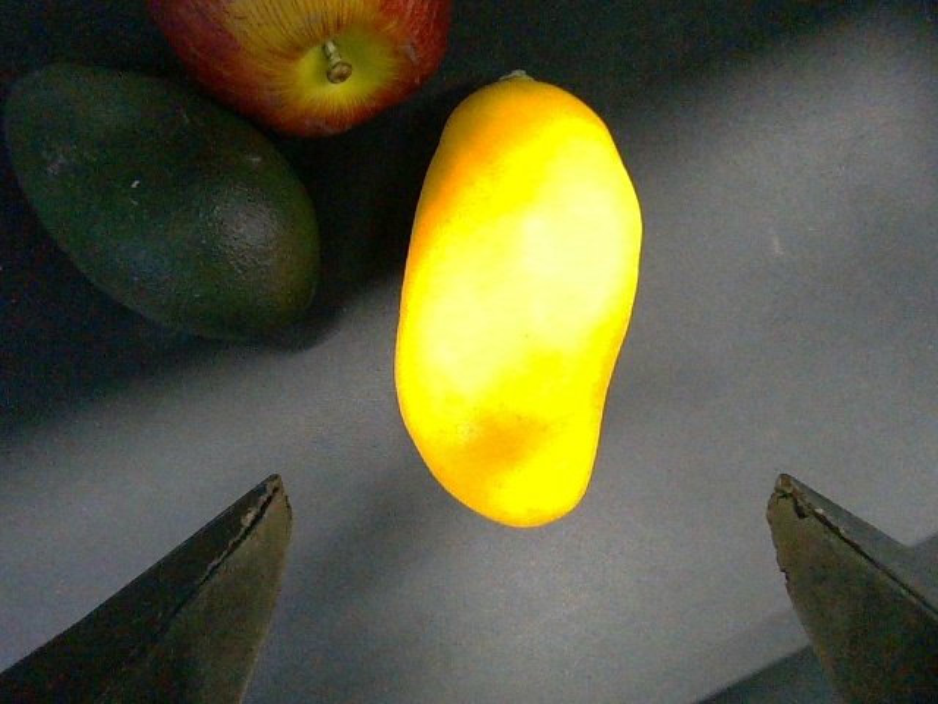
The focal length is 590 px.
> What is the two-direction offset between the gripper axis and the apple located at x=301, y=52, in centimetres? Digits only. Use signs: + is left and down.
[4.9, -6.4]
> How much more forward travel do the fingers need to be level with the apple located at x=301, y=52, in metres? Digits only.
0.082
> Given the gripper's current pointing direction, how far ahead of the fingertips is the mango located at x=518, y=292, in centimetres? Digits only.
4.9
